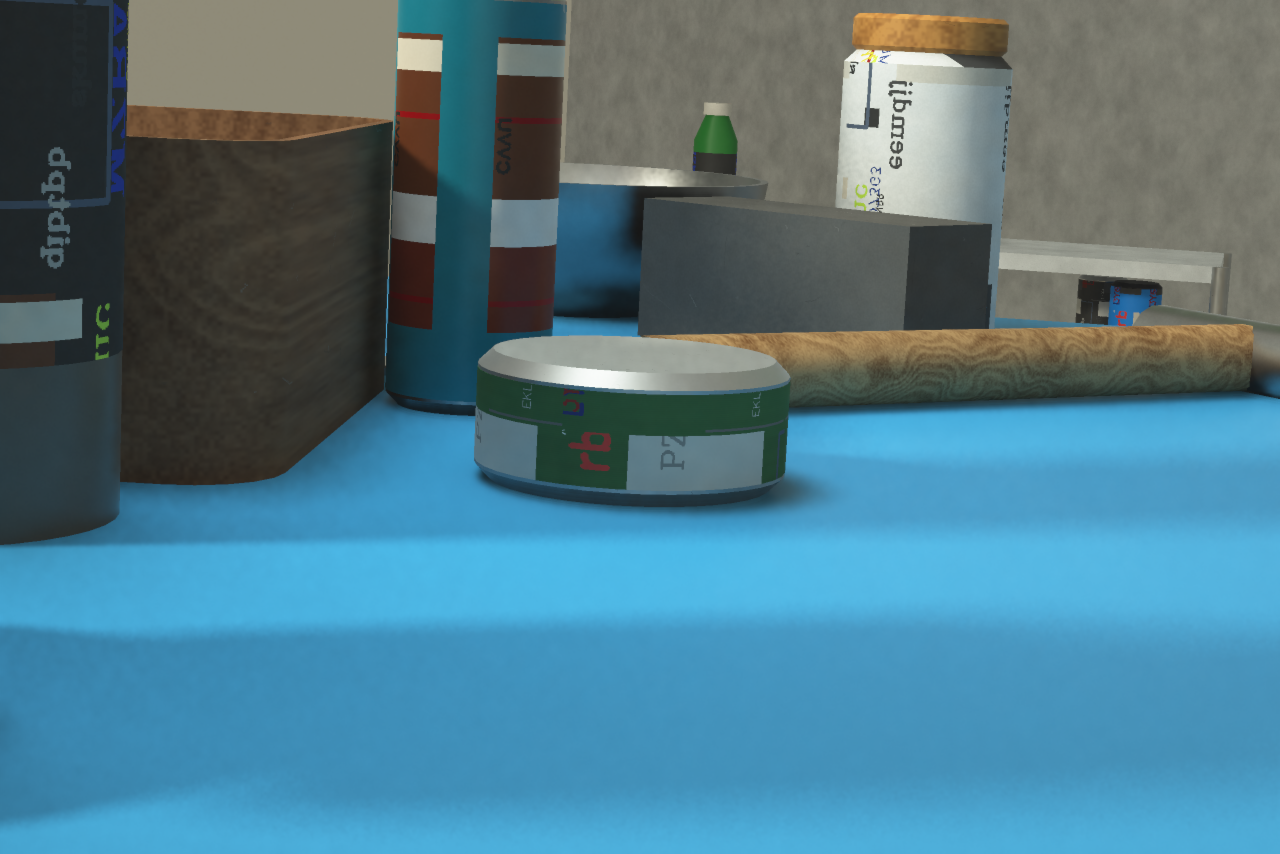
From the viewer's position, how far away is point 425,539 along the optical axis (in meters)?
0.588

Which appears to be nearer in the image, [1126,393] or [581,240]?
[1126,393]

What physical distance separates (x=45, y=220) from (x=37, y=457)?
5.4cm

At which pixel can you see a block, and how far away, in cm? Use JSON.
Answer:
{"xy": [806, 269], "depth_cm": 95.2}

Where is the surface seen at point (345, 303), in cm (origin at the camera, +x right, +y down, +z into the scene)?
(-8.8, -3.7, 74.4)

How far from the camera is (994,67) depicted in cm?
100.8

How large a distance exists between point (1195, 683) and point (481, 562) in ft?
0.545

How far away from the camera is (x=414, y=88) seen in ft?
2.523

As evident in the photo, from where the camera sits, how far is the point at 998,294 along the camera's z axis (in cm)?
467.1

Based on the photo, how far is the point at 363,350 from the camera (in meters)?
0.782

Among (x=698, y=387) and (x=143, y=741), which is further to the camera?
(x=698, y=387)

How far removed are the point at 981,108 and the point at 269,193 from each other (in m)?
0.439

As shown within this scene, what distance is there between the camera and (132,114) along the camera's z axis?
84.3cm

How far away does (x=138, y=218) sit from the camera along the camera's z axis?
0.631 meters

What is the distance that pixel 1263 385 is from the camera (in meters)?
0.914

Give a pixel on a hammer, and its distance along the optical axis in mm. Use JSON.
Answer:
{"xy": [1023, 360], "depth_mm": 861}

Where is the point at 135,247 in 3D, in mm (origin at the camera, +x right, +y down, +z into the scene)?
(-128, -46, 632)

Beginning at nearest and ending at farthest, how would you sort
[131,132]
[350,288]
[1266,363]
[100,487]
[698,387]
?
[100,487] → [698,387] → [350,288] → [131,132] → [1266,363]

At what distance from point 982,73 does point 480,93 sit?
30.9 cm
